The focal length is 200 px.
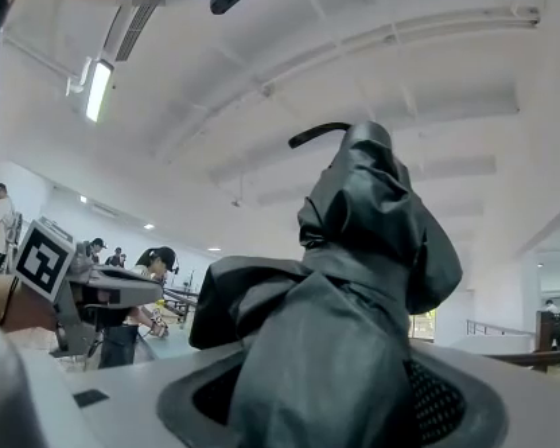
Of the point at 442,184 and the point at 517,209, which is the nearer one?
the point at 517,209

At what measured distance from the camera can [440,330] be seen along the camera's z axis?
201.80 inches

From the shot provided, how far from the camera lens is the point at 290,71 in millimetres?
1810

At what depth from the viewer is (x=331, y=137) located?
2.758 meters

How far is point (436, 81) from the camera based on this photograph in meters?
1.500

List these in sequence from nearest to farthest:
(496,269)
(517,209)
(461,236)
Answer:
(517,209), (496,269), (461,236)

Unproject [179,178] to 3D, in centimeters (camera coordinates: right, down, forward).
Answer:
(-228.2, -102.0, 455.6)

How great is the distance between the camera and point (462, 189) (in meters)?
2.895

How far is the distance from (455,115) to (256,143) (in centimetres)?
290.2

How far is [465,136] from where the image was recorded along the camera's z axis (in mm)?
1949

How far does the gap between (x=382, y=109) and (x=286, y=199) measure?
3147 millimetres

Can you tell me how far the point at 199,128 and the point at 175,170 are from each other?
1773mm

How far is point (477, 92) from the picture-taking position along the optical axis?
1348 millimetres

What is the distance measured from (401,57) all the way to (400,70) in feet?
0.520

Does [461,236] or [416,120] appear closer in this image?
[416,120]

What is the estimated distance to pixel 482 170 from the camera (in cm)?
224.2

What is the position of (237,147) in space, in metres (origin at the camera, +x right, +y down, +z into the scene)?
(-0.758, -1.310, 3.485)

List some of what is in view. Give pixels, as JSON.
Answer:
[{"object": "umbrella", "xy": [361, 234]}]
